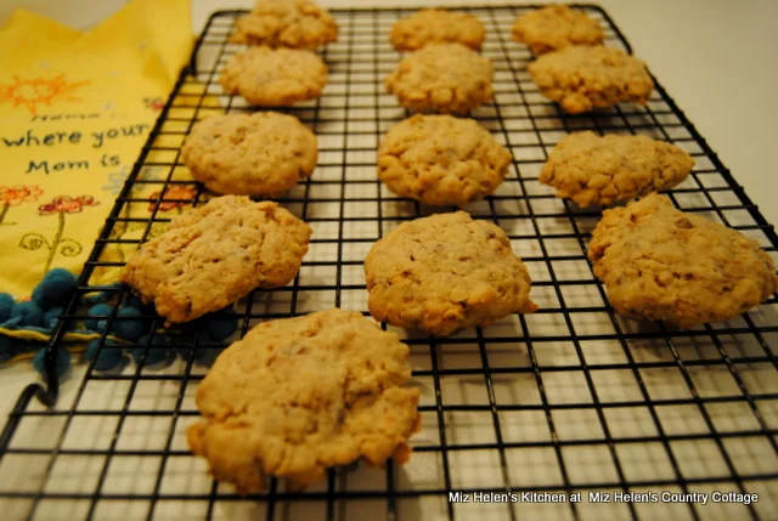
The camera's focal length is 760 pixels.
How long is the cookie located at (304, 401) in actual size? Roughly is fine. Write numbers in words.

seven centimetres

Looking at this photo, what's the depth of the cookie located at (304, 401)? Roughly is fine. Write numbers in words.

twenty-two centimetres

